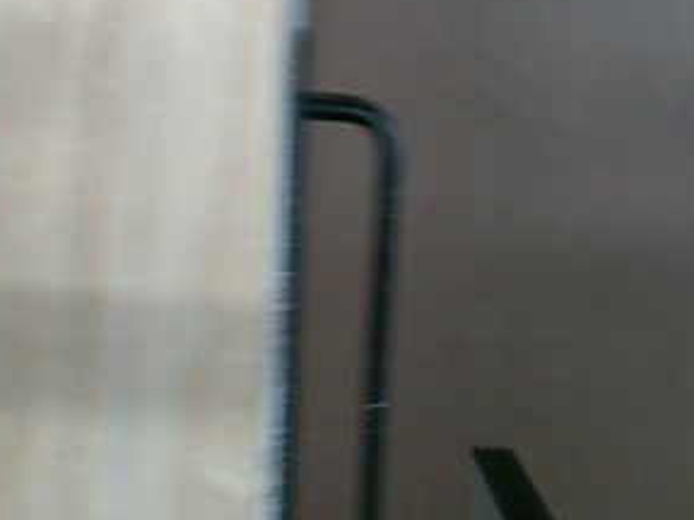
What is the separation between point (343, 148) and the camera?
458mm

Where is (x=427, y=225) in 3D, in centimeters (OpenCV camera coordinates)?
(3.9, -1.8, 47.1)

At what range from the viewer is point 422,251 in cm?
47.5

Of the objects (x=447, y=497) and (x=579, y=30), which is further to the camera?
(x=447, y=497)

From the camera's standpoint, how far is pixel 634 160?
461mm

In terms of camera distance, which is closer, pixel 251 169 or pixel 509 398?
pixel 251 169

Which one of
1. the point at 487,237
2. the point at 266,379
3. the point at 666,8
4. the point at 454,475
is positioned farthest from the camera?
the point at 454,475

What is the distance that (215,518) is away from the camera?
0.273m

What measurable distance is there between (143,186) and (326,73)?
222 mm

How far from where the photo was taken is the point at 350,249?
0.474 m

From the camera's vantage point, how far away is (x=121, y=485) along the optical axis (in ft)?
0.884

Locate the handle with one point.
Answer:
(379,309)

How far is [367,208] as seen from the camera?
46.7cm

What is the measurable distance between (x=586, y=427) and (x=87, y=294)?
1.079ft

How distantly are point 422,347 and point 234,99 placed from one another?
280 millimetres

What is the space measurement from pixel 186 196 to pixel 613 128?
277mm

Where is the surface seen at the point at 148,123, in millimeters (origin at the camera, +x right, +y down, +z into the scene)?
(-51, -35, 235)

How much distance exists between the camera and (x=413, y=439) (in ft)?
1.667
